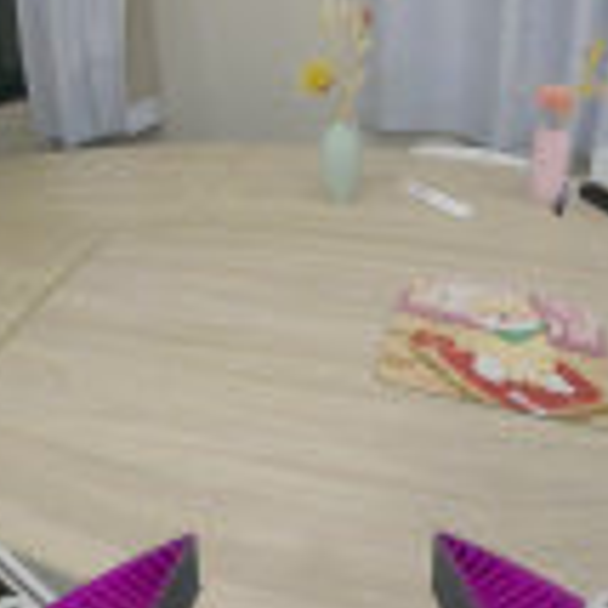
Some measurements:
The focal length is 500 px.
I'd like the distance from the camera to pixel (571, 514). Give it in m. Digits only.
0.340

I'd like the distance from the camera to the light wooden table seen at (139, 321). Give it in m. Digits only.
0.572

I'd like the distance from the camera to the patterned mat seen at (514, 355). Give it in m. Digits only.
0.502

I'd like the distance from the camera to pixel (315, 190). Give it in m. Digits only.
0.879

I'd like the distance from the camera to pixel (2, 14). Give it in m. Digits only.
1.355

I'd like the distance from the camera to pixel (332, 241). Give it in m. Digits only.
0.718

